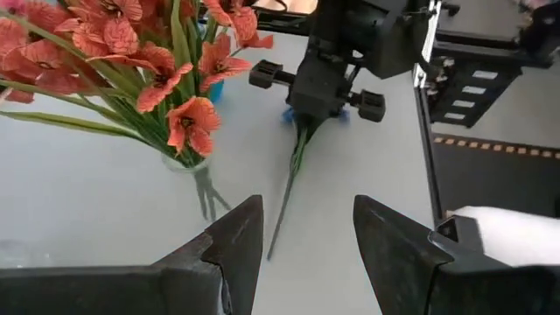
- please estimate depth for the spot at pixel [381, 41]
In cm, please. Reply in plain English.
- The spot at pixel [381, 41] appears at a camera distance of 26.0 centimetres.
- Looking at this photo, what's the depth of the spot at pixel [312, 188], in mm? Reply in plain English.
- The spot at pixel [312, 188] has a depth from the camera of 405 millimetres.
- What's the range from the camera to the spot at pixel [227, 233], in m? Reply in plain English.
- Seen from the camera, the spot at pixel [227, 233] lies at a depth of 0.073 metres.
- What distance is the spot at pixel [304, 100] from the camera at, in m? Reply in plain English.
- The camera is separated from the spot at pixel [304, 100] by 0.319 metres.
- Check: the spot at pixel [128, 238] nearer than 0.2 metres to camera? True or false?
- false
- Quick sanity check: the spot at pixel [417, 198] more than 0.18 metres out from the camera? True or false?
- true
